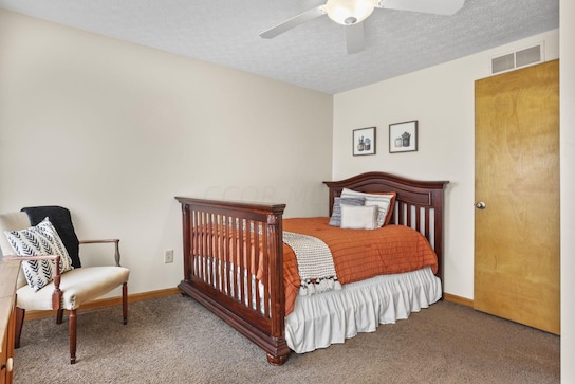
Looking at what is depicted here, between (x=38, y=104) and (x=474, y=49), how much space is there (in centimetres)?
359

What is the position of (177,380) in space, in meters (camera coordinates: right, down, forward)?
(-0.61, 1.03, 1.77)

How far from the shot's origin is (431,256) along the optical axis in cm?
307

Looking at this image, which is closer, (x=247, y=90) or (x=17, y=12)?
(x=17, y=12)

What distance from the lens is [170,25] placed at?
2488 millimetres

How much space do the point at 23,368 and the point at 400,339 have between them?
7.72 feet

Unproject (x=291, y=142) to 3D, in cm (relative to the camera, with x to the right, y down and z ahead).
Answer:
(4, -60, 400)

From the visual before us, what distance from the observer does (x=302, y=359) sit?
79.6 inches

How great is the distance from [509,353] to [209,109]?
311 centimetres

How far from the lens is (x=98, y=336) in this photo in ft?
7.22

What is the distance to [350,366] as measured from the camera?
1960 mm

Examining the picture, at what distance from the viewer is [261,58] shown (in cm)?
316

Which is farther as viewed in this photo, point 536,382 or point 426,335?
point 426,335

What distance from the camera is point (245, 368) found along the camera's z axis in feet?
6.24

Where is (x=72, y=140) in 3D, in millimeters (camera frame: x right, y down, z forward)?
(-1734, -417, 2568)

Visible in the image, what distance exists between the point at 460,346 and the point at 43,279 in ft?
8.92

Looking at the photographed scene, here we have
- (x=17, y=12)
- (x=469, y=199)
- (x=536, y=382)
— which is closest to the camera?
(x=536, y=382)

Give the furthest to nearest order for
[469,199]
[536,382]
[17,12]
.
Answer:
[469,199]
[17,12]
[536,382]

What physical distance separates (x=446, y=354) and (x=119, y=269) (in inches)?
90.4

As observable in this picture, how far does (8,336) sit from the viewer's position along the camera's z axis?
1.13 metres

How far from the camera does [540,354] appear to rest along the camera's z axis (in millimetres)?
2178

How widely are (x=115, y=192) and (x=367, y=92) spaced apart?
2941 millimetres

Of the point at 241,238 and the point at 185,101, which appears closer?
the point at 241,238
